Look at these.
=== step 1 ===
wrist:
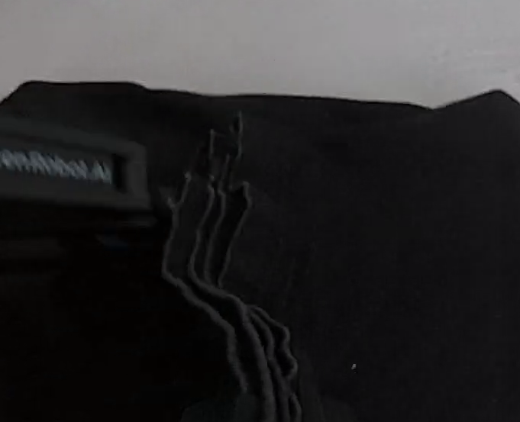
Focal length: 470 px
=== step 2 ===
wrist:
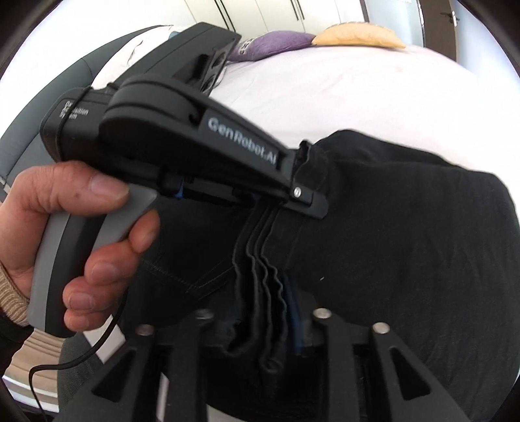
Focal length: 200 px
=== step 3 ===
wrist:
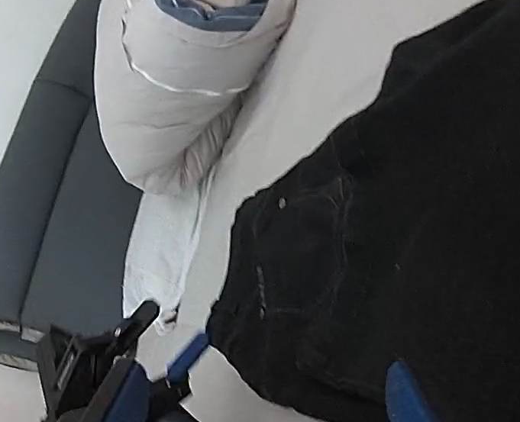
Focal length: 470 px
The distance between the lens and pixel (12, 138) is 1.33 m.
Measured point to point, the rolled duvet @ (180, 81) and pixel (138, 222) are 0.52 m apart.
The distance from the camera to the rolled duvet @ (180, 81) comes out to 0.71 m.
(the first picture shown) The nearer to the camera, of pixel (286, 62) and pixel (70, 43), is pixel (286, 62).
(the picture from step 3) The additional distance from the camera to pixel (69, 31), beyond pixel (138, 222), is 0.35 m.
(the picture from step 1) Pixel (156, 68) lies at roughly 0.31 m from the camera.
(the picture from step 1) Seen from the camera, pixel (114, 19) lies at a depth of 0.38 m.
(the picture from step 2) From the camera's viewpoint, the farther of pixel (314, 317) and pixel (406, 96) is pixel (406, 96).
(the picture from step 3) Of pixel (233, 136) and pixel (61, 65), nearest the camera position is pixel (233, 136).
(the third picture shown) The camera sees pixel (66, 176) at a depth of 1.34 m.
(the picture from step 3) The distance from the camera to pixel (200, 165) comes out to 0.95 m.
